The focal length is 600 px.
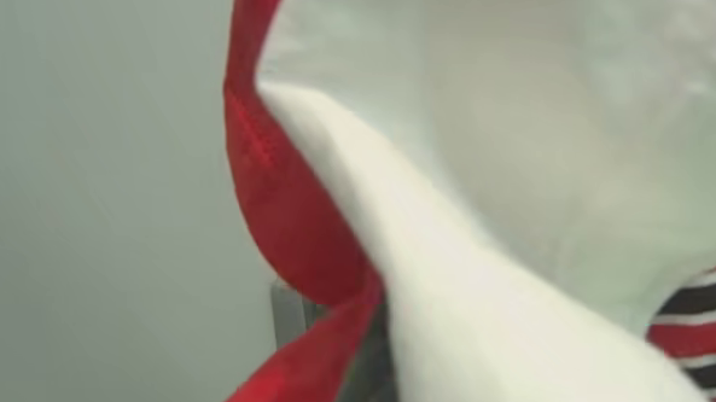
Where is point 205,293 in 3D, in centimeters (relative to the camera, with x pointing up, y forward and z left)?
(-10.4, 68.7, 16.8)

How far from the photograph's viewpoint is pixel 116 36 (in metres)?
0.540

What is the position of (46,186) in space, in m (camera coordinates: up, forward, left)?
(0.012, 0.530, 0.261)

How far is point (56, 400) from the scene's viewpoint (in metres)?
0.585

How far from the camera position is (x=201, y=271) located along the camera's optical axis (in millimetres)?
673

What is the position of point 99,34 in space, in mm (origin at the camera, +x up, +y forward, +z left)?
(142, 529, 219)

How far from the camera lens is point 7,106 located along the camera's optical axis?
1.611 feet

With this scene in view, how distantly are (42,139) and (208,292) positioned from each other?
24.9cm

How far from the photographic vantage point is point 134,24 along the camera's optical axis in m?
0.549

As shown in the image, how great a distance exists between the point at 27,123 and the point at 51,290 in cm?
15.0

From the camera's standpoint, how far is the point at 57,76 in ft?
1.683

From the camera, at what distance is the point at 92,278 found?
0.580 meters

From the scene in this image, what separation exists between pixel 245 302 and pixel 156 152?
22.9 cm

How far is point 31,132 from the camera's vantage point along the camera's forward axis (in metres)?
0.509

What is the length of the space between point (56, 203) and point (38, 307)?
9.4cm

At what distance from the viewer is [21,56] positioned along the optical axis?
1.604 ft
